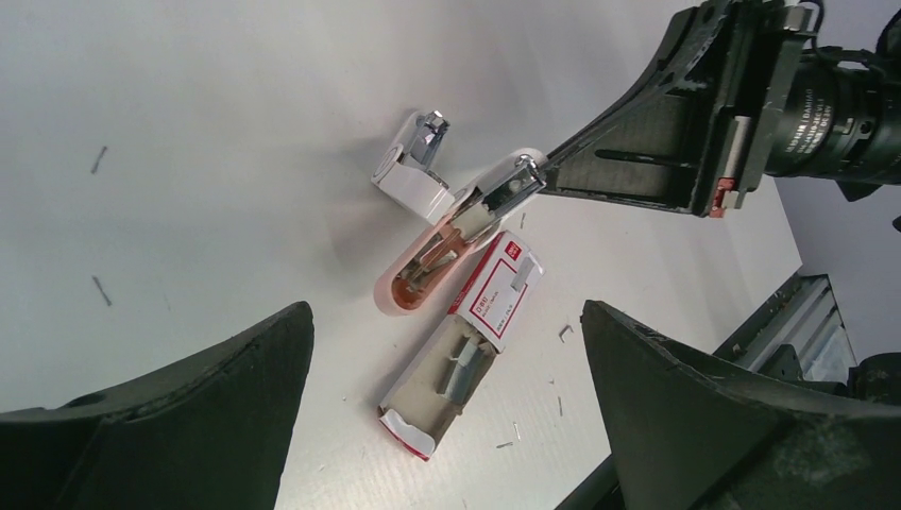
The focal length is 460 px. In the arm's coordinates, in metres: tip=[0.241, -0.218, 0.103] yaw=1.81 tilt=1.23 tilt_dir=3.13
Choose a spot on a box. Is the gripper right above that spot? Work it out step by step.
Box: pixel (468, 345)
Going straight down, the gripper lands at: (337, 336)
Error right in the picture ≈ 0.075 m
Error up in the picture ≈ -0.002 m
Picture right, in the arm's axes = (cos(yaw), sin(yaw)) = (cos(1.81), sin(1.81)) = (-0.237, 0.972)
Picture up, in the arm's axes = (-sin(yaw), cos(yaw)) = (-0.972, -0.237)
Move = error right × picture right + error up × picture up = 0.075 × (-0.237, 0.972) + (-0.002) × (-0.972, -0.237) = (-0.016, 0.073) m
Target = tip + move = (0.241, -0.218) + (-0.016, 0.073) = (0.225, -0.145) m
Distance to move = √((-0.016)² + 0.073²) = 0.075 m
Lined up (within 0.02 m)? 0.075 ≥ 0.02, so no
